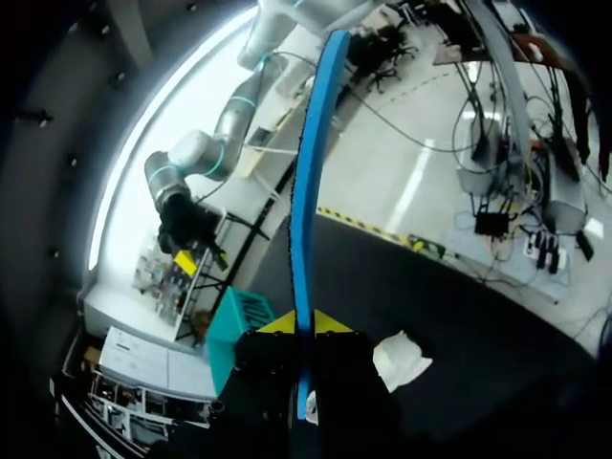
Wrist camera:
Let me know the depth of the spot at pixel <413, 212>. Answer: 1.26 meters.
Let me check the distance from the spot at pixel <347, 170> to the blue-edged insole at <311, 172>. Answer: 2.21 meters.
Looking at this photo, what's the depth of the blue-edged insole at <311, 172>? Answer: 0.07 meters.
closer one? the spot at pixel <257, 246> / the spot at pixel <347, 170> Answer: The spot at pixel <347, 170>.
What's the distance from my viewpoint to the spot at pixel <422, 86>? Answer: 1.66 meters.
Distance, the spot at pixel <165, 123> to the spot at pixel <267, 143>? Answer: 1.65 meters.
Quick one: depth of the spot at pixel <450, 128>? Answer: 1.20 meters.
